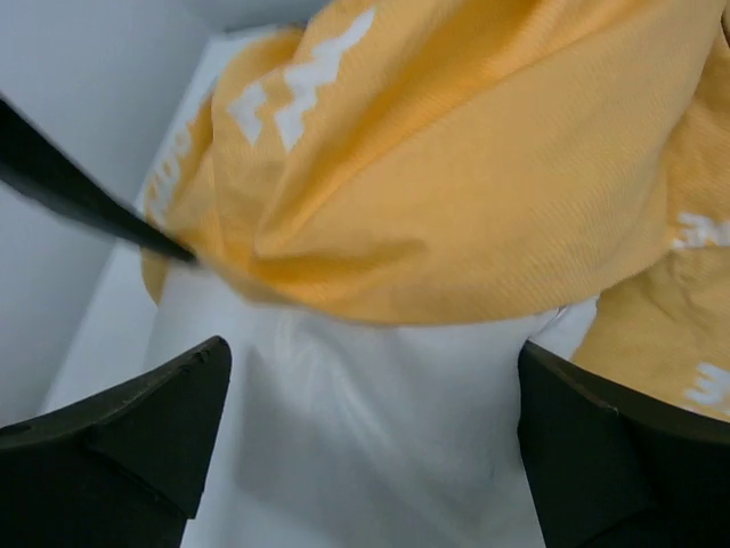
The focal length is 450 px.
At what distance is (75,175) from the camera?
0.493 feet

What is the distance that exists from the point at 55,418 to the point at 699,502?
0.107 m

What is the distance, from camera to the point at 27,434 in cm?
7.3

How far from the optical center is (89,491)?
74mm

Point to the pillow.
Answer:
(365, 445)

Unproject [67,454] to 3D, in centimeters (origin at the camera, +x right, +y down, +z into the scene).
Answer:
(-4.7, 2.8, 6.9)

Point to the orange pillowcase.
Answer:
[456,171]

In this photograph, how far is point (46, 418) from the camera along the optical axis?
84mm

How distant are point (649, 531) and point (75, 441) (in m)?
0.094

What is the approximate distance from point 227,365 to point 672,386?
0.245 metres

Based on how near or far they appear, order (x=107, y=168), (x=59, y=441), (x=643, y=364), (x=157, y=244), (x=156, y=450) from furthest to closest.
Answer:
(x=107, y=168) > (x=643, y=364) > (x=157, y=244) > (x=156, y=450) > (x=59, y=441)

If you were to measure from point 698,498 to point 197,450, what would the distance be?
0.109 metres

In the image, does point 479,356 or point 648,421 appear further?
point 479,356

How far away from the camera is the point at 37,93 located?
1.747 feet

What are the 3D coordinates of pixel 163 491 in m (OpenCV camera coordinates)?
(-0.047, 0.048, 0.100)

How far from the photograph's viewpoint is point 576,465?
0.096 meters

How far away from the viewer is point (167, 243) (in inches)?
6.85

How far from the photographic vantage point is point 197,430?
12.0cm

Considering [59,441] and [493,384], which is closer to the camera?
[59,441]
